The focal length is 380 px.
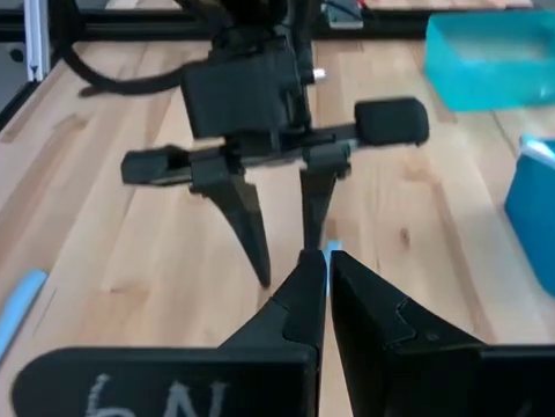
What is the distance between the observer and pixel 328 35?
56.7cm

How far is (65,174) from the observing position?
1.321 ft

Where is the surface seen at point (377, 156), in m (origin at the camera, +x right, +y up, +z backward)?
(0.108, 0.055, -0.398)

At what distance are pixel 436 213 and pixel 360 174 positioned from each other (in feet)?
0.28

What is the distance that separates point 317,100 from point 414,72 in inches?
5.92

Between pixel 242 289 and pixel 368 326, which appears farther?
pixel 242 289

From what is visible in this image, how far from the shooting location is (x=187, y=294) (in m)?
0.30

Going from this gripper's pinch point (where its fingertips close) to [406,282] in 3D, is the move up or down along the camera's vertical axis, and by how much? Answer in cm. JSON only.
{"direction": "down", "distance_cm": 4.2}

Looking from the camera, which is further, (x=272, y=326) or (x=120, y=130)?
(x=120, y=130)

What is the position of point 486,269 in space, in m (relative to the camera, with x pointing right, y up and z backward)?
(0.174, -0.051, -0.303)

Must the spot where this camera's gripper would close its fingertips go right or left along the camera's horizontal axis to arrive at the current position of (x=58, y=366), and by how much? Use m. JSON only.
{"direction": "left", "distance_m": 0.037}

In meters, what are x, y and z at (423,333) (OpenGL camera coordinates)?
(0.024, -0.020, -0.060)

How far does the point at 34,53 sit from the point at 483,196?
594 mm

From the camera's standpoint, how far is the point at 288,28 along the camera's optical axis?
220 mm

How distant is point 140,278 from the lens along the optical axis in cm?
31.7

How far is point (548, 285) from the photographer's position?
282 mm

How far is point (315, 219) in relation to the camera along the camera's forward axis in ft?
0.75

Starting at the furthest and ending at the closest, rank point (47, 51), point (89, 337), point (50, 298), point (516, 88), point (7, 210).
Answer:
point (47, 51) → point (516, 88) → point (7, 210) → point (50, 298) → point (89, 337)

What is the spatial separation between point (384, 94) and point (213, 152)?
0.32 meters

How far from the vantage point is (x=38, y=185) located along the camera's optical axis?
394 millimetres

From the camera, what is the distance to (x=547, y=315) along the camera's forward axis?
27.5cm

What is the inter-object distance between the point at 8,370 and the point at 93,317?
60 mm

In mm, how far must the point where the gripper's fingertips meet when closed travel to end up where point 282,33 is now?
161

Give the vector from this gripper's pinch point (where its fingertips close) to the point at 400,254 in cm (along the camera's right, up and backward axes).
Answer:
(8.9, -2.2, -21.0)

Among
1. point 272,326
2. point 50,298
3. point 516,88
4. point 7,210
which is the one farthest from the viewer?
point 516,88

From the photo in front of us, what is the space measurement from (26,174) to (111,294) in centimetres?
19.3

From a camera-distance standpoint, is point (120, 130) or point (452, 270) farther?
point (120, 130)
